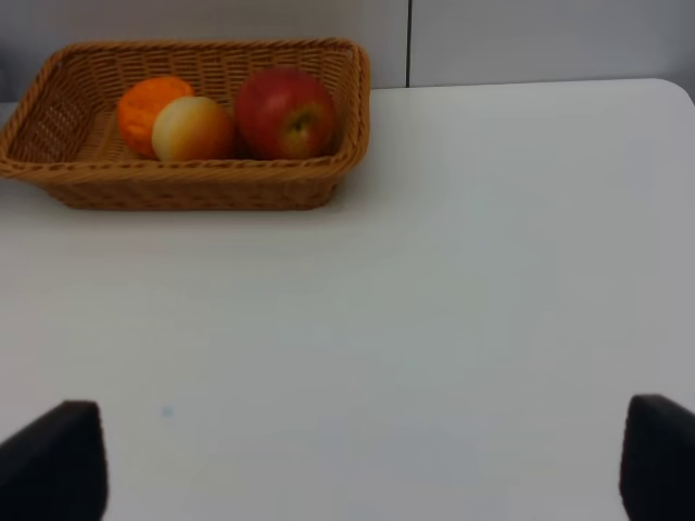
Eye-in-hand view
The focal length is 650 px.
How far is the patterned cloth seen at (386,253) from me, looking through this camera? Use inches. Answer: I don't see any patterned cloth in this image.
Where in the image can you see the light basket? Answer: (185,185)
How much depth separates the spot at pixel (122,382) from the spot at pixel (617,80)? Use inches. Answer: 8.8 in
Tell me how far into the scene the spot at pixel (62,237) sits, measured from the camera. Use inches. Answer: 21.2 in
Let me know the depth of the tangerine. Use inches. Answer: 21.2 in
